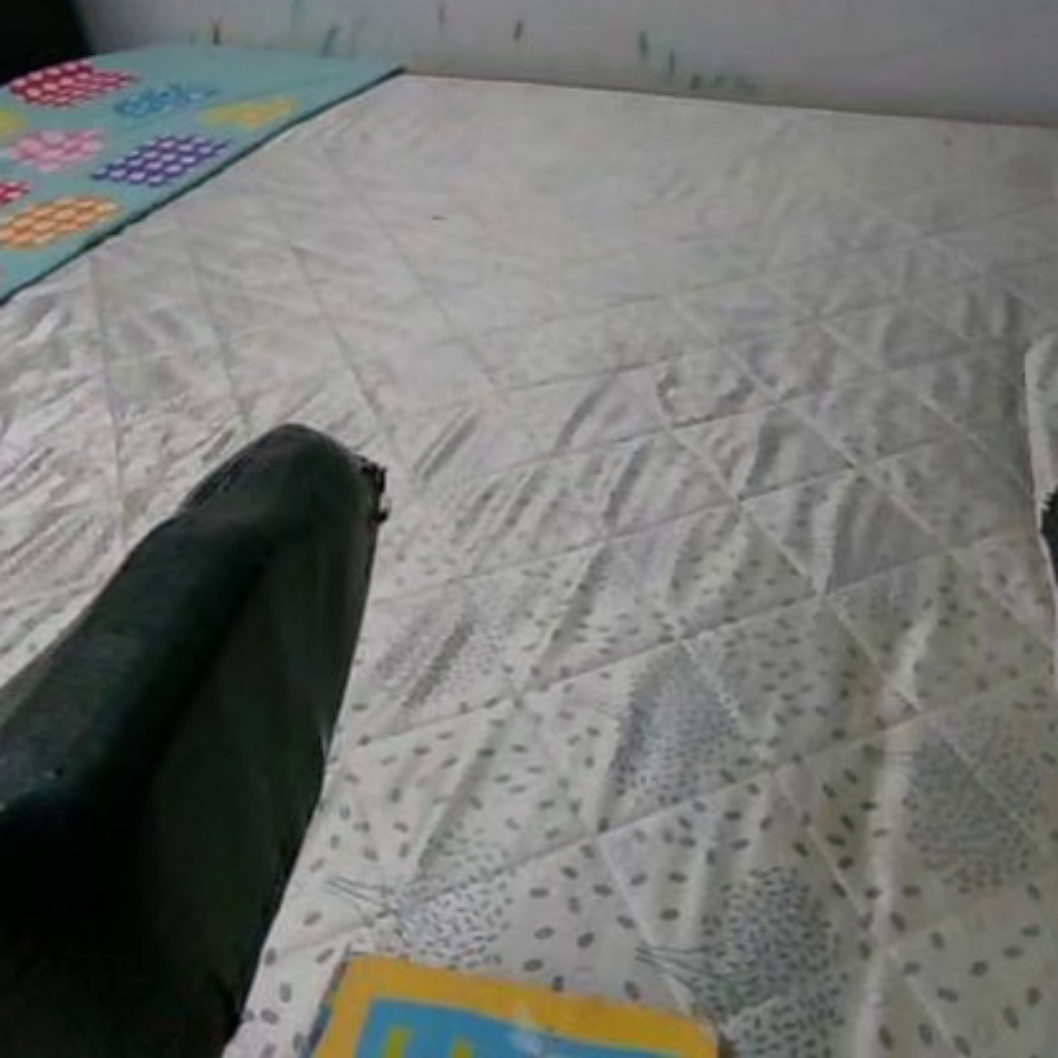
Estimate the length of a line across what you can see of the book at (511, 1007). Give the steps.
Real span ≈ 14.2 cm
Edge pixels: (321, 1007), (650, 1007)
Span in pixels = 650 - 321 = 329 px
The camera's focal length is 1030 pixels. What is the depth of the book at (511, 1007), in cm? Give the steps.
Distance from the camera = focal length · real span / span in pixels = 1030 · 14.2 / 329 = 44.5 cm
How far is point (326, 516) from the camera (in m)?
0.09
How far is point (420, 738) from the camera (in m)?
0.55
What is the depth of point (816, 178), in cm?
113.1
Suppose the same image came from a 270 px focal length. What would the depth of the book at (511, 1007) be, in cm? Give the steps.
Distance from the camera = focal length · real span / span in pixels = 270 · 14.2 / 329 = 11.7 cm
